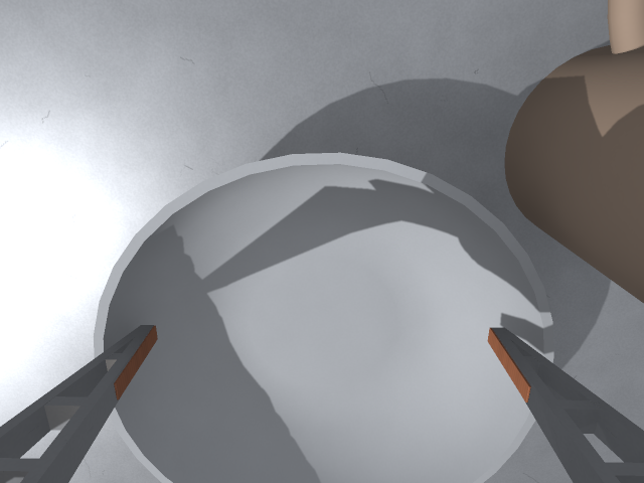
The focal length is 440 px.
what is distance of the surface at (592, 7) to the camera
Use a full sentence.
The depth at the surface at (592, 7) is 13.7 cm.
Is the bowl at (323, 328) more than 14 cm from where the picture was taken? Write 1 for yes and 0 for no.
1
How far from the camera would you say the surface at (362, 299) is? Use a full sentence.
Along the camera's viewing axis, the surface at (362, 299) is 16.8 cm out.
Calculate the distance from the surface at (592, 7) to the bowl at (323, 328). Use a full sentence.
The surface at (592, 7) and the bowl at (323, 328) are 13.9 cm apart.
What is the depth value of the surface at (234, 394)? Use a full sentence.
In camera coordinates, the surface at (234, 394) has a depth of 17.9 cm.
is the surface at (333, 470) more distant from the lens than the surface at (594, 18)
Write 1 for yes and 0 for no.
1
